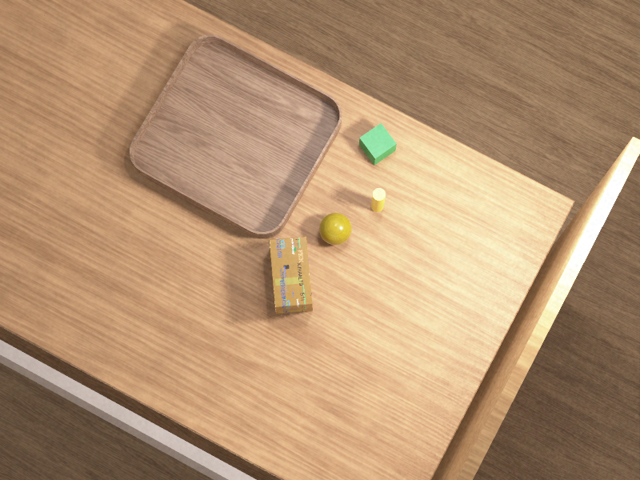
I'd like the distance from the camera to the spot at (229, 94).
2.72 m
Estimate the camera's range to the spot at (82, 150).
2.70 m
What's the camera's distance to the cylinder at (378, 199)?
2.59 m
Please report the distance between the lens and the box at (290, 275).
2.58 m
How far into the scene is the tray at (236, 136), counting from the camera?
2.70 m
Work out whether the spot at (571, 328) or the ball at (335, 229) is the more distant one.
The spot at (571, 328)
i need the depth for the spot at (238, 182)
2.68 m
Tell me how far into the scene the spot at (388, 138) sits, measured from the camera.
2.65 m
